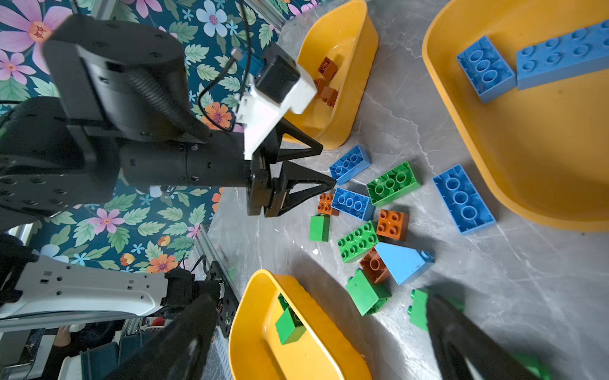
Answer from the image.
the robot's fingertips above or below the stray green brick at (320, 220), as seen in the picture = below
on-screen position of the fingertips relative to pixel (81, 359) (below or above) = above
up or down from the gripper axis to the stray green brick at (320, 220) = down
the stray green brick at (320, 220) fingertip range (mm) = 261
